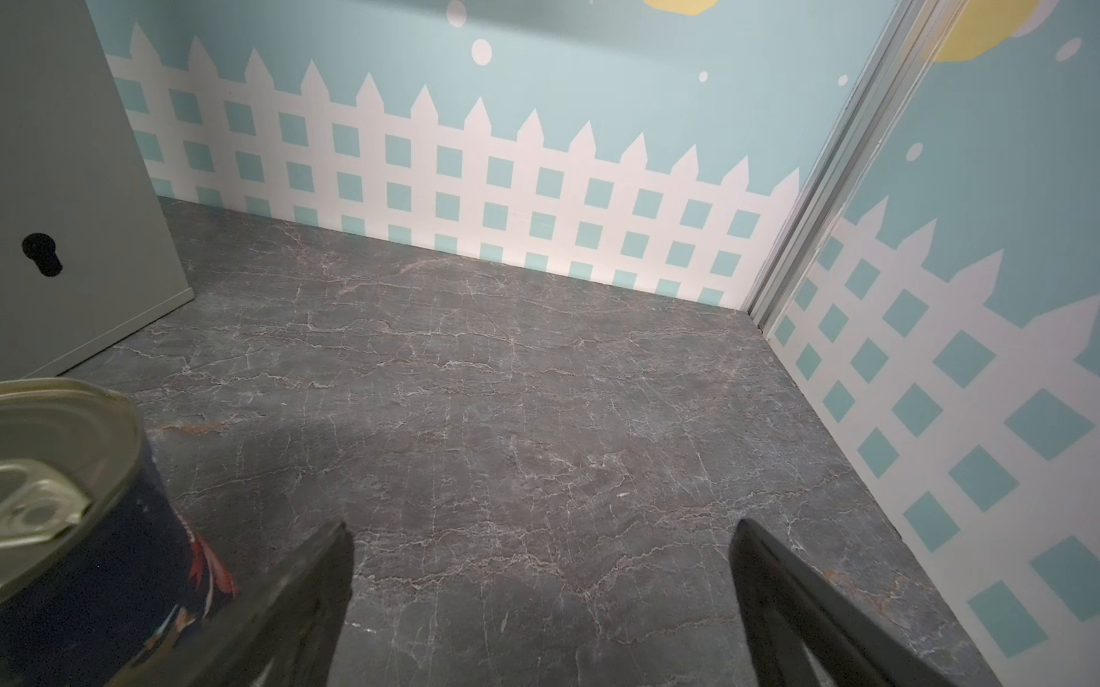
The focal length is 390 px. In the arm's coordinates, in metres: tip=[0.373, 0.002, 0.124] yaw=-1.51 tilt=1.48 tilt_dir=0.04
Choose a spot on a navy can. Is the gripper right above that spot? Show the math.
Navy can: at (112, 580)
Going straight down, the gripper lands: below the picture
Gap right in the picture ≈ -0.110 m
Gap up in the picture ≈ 0.003 m
Picture right, in the arm's axes = (cos(yaw), sin(yaw)) = (cos(-1.51), sin(-1.51)) = (0.061, -0.998)
Picture up, in the arm's axes = (-sin(yaw), cos(yaw)) = (0.998, 0.061)
Move = gap right · picture right + gap up · picture up = -0.110 · (0.061, -0.998) + 0.003 · (0.998, 0.061) = (-0.004, 0.110) m
New position = tip + move = (0.373, 0.002) + (-0.004, 0.110) = (0.369, 0.112) m
Distance to move = √((-0.004)² + 0.110²) = 0.110 m
Lined up (within 0.02 m)? 0.110 ≥ 0.02, so no
